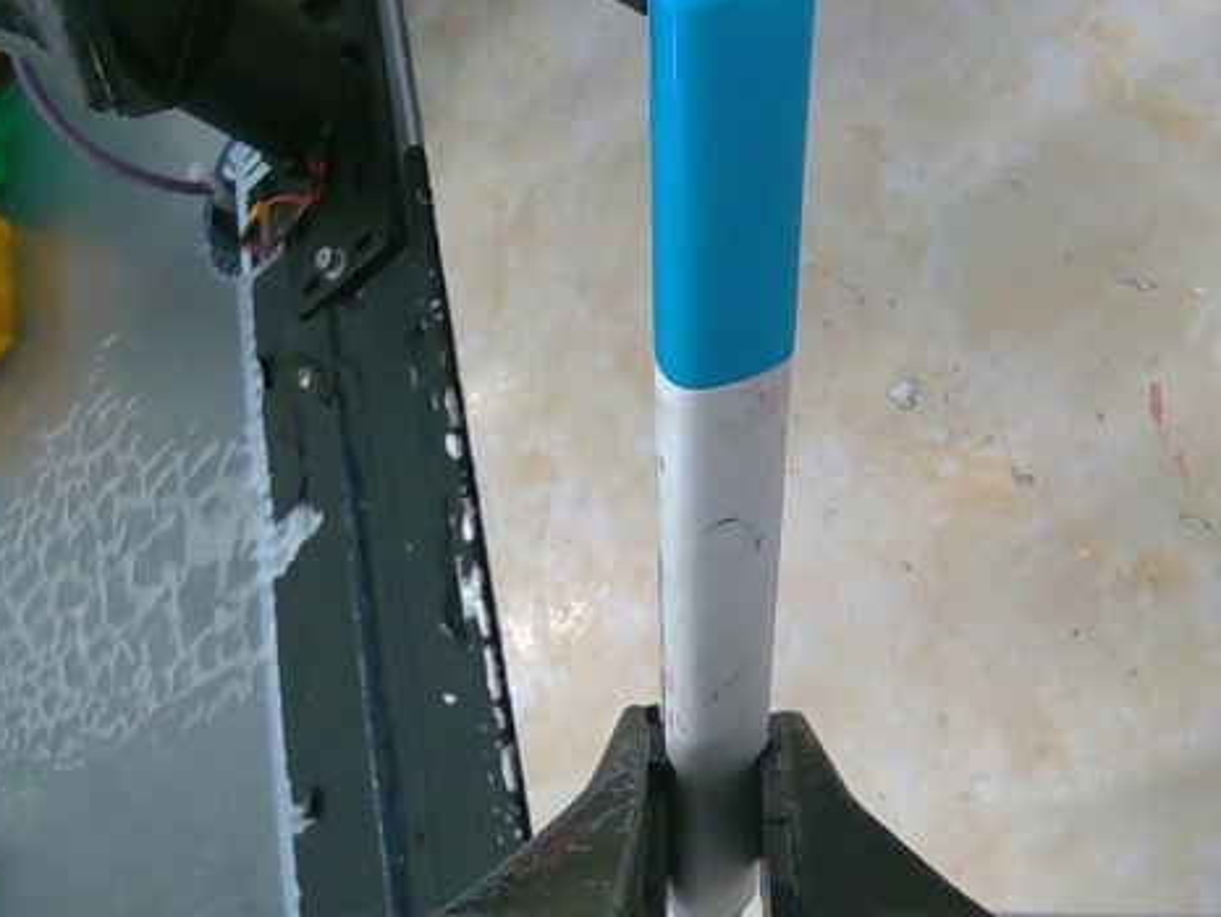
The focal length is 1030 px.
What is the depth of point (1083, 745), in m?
0.239
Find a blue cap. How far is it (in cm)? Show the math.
Location: (727, 17)
Opposite edges: (653, 171), (803, 171)
Span in the image = 803 - 653 = 150 px
True span ~ 1.1 cm
Distance = focal length * true span / span in the image = 1030 * 1.1 / 150 = 7.6 cm
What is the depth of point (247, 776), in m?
0.418
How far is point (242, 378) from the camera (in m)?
0.473
